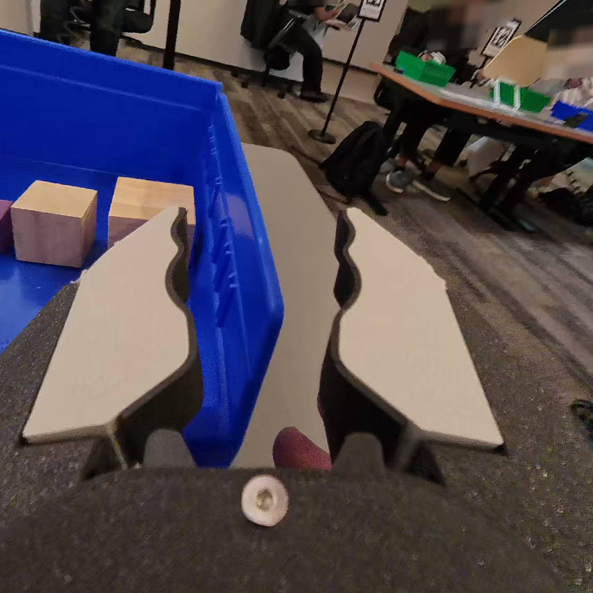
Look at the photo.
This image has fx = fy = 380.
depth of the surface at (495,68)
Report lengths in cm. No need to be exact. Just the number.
192
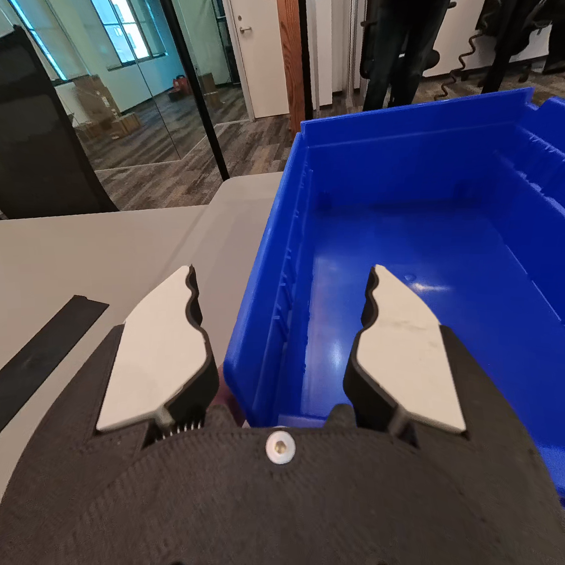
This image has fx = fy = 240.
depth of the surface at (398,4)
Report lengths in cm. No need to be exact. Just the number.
141
